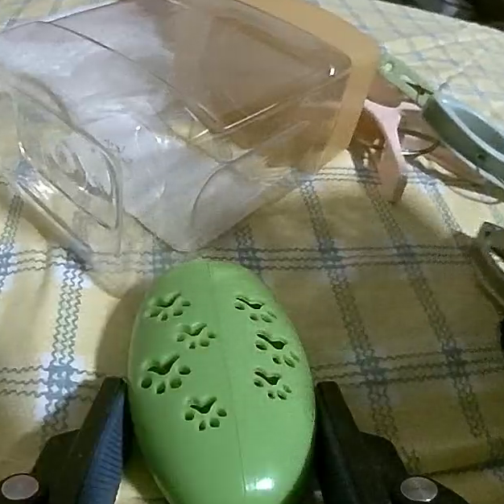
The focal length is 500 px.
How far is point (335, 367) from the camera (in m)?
0.137
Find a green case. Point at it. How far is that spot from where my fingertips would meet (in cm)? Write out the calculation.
Where the fingertips would meet: at (215, 396), depth ~ 13.1 cm
Green case: at (221, 402), depth ~ 9.9 cm
Ahead = object depth - fingertip depth = 9.9 - 13.1 = -3.2 cm
Right of the fingertips ~ 0.1 cm
Down from the fingertips ~ -0.7 cm
Distance = sqrt(ahead**2 + right**2 + down**2) = sqrt((-3.2)**2 + 0.1**2 + (-0.7)**2) = 3.3 cm
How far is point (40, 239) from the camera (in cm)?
16.5
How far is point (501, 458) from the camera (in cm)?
11.6
